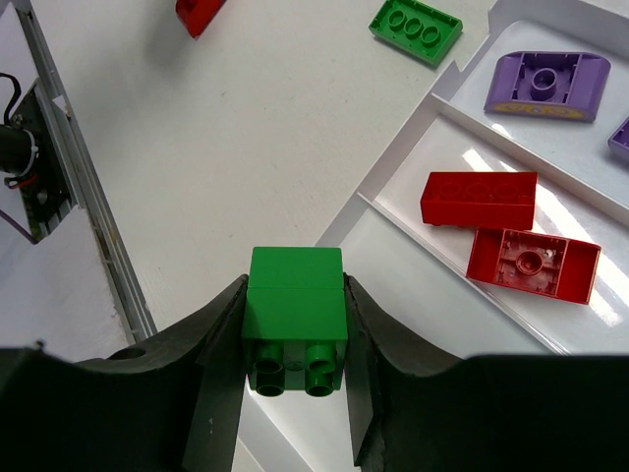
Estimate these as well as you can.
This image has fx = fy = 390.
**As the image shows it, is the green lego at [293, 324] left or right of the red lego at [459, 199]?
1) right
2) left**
2)

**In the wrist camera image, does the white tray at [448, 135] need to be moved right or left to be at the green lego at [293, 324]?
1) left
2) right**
1)

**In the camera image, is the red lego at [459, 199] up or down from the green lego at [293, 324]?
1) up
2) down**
1)

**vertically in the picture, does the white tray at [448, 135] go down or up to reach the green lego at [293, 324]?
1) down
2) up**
1)

